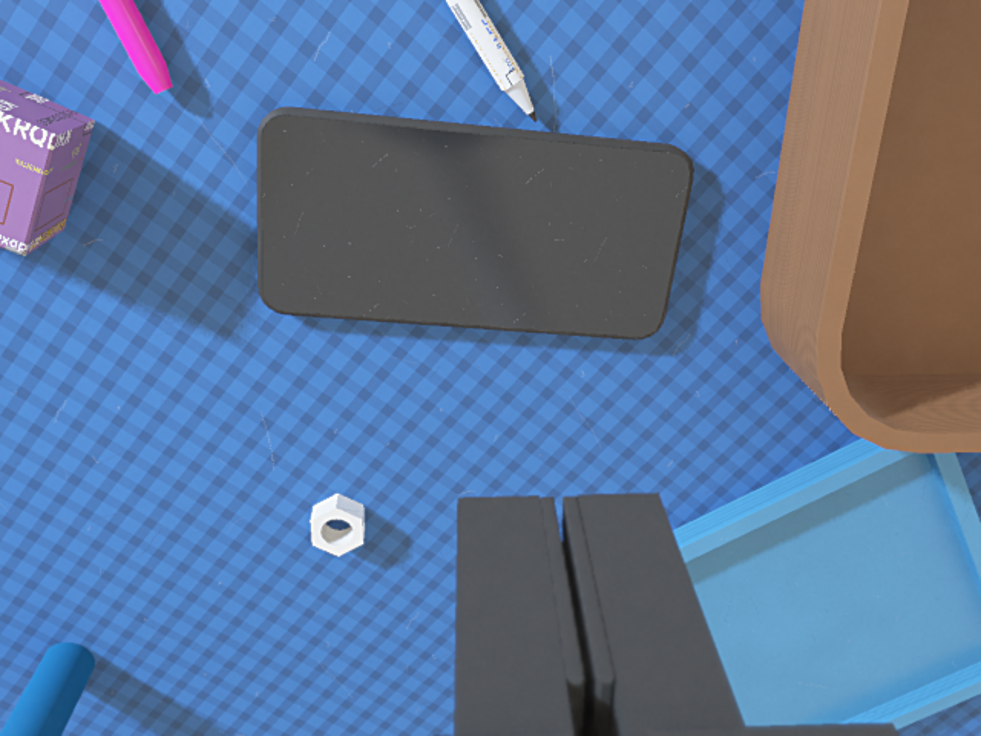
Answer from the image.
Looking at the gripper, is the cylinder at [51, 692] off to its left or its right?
left
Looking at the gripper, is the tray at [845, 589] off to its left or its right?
right
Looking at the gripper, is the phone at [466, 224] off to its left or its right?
left
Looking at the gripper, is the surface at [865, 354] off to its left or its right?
right
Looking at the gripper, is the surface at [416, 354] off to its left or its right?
left
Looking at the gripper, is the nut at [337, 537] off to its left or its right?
left
